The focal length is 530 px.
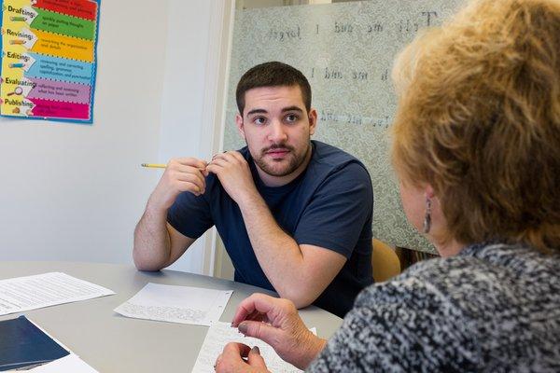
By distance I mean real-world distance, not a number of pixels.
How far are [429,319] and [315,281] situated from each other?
0.81 meters

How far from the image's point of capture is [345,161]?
1.52 metres

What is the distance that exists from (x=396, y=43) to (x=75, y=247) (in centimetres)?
157

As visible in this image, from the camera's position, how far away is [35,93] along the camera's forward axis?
205 cm

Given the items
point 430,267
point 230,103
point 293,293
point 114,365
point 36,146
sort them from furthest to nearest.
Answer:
point 230,103 > point 36,146 > point 293,293 > point 114,365 > point 430,267

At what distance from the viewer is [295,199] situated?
1.54m

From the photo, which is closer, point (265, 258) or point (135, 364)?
point (135, 364)

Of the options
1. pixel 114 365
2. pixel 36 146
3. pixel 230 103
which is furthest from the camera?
pixel 230 103

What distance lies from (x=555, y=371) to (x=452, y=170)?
0.23m

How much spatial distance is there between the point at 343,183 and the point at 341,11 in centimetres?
98

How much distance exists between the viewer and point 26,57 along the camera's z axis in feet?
6.57

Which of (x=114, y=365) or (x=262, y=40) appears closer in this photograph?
(x=114, y=365)

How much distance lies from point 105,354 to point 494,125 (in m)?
0.75

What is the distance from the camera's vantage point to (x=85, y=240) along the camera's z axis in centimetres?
231

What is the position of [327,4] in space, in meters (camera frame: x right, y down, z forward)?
(0.19, -0.75, 2.19)

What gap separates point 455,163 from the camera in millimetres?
590

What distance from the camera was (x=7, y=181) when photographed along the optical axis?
2.00 meters

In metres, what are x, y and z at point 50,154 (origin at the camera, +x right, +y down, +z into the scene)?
(-0.92, -0.13, 2.13)

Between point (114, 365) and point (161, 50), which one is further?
point (161, 50)

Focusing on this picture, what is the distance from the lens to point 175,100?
8.26ft

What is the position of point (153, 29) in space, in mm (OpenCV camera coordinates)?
(-584, -726, 2459)

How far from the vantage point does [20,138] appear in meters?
2.02

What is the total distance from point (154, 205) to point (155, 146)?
1.07 metres
